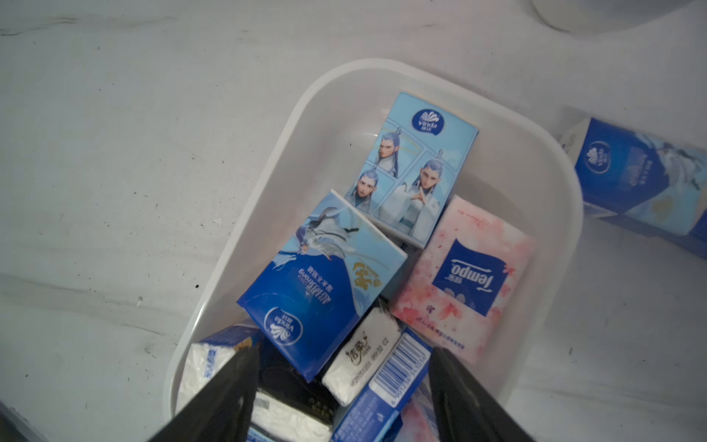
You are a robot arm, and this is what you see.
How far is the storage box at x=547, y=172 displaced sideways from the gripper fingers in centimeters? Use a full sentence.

Laterally, the storage box at x=547, y=172 lies away from the gripper tips by 10.9 centimeters to the right.

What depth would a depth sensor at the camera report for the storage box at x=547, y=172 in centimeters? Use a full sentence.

The camera is separated from the storage box at x=547, y=172 by 13.4 centimeters.

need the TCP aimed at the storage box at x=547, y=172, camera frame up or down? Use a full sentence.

Aiming the end effector at the storage box at x=547, y=172 requires, in the camera image, a move up.

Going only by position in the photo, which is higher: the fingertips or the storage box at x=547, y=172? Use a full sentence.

In the photo, the storage box at x=547, y=172 appears higher than the fingertips.

